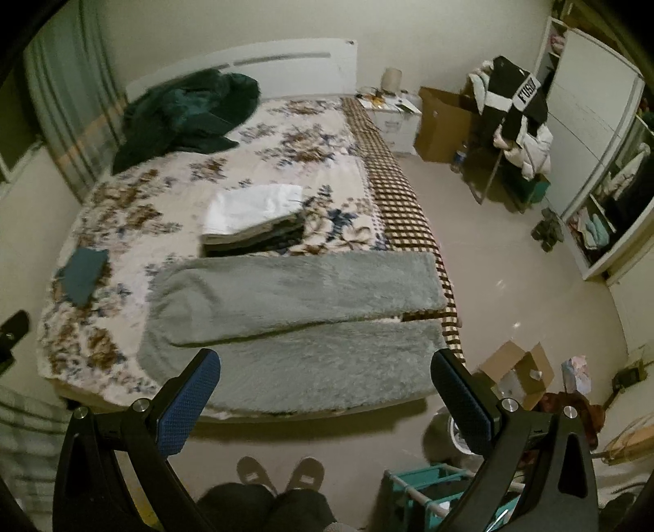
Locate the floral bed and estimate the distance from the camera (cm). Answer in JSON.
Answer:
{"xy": [172, 192], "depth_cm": 84.9}

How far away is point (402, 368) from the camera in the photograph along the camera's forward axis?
21.80 inches

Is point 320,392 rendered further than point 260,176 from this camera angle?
No

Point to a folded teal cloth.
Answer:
[84, 272]

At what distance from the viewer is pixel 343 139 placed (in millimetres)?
1059

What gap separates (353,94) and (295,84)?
1.451ft

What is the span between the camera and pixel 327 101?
1364 mm

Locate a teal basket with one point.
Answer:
[425, 491]

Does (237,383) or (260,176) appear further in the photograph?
(260,176)

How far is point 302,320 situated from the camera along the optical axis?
595 mm

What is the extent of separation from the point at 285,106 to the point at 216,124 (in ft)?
1.672

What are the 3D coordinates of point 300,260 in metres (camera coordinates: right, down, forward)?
(-0.073, -0.046, 0.682)

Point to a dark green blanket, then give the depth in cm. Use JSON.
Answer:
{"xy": [184, 114], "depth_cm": 90.0}

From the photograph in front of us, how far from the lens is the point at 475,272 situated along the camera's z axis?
1319 millimetres

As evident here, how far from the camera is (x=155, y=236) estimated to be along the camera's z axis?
2.432 feet

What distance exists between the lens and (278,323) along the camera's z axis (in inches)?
23.15

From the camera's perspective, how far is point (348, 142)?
104.2cm

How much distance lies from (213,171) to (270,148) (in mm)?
279

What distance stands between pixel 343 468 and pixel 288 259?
32.03 inches

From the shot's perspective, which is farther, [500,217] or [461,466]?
[500,217]

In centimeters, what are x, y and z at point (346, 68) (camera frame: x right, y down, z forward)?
(13.5, -148.2, 132.7)
